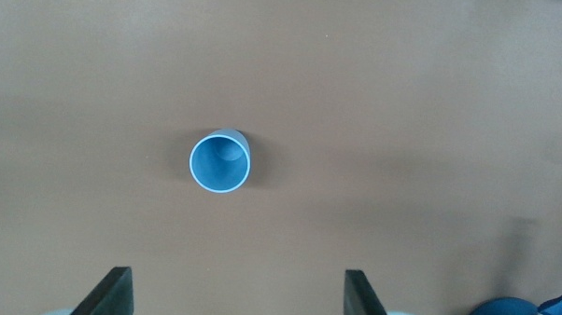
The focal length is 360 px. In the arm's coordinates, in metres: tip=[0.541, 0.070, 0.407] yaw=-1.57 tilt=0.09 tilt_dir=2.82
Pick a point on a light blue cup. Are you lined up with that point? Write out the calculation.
Light blue cup: at (220, 157)
Spot straight below the gripper: (263, 131)
Error right in the picture ≈ -0.069 m
Error up in the picture ≈ -0.040 m
Picture right, in the arm's axes = (cos(yaw), sin(yaw)) = (cos(-1.57), sin(-1.57)) = (0.001, -1.000)
Picture up, in the arm's axes = (-sin(yaw), cos(yaw)) = (1.000, 0.001)
Move = error right × picture right + error up × picture up = -0.069 × (0.001, -1.000) + (-0.040) × (1.000, 0.001) = (-0.040, 0.069) m
New position = tip + move = (0.541, 0.070) + (-0.040, 0.069) = (0.501, 0.139) m
Distance to move = √((-0.040)² + 0.069²) = 0.080 m
Lined up (within 0.02 m)? 0.080 ≥ 0.02, so no
